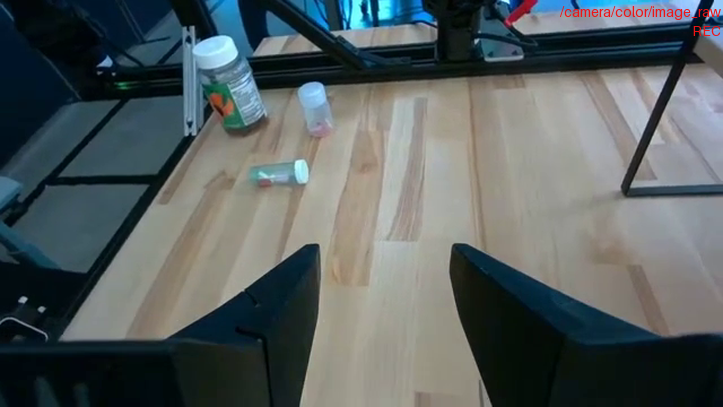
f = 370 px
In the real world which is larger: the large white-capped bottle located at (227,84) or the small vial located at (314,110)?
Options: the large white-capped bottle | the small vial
the large white-capped bottle
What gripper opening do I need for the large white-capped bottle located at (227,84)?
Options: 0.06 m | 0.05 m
0.06 m
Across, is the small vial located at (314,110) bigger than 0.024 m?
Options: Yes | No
Yes
